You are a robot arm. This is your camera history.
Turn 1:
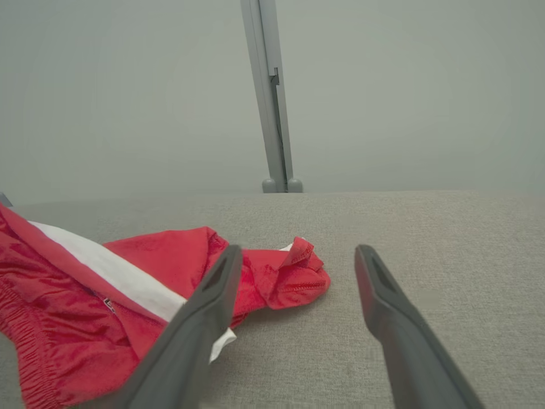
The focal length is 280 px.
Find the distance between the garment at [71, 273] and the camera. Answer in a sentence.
I'd estimate 21.0 centimeters.
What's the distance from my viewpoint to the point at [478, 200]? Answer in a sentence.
I'd say 35.7 centimeters.
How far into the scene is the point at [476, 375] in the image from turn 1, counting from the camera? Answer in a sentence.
That's 16.8 centimeters.
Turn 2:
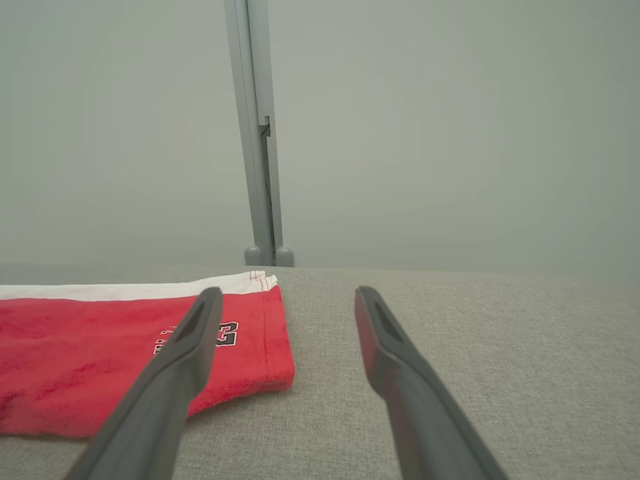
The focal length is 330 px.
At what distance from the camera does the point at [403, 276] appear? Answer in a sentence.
The depth is 37.1 centimeters.
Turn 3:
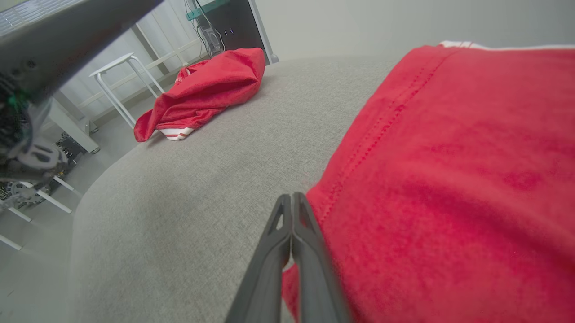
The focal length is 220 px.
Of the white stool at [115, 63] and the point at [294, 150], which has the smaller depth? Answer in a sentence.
The closer one is the point at [294, 150].
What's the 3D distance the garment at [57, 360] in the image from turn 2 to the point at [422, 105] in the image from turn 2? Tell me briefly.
Roughly 60.2 centimeters in a straight line.
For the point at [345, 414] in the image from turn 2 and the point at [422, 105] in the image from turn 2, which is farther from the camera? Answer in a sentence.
The point at [422, 105] in the image from turn 2, it's more distant.
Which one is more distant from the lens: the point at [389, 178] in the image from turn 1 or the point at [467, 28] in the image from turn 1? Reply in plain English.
Looks like the point at [389, 178] in the image from turn 1.
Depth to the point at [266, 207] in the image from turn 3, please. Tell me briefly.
Somewhere near 14.9 centimeters.
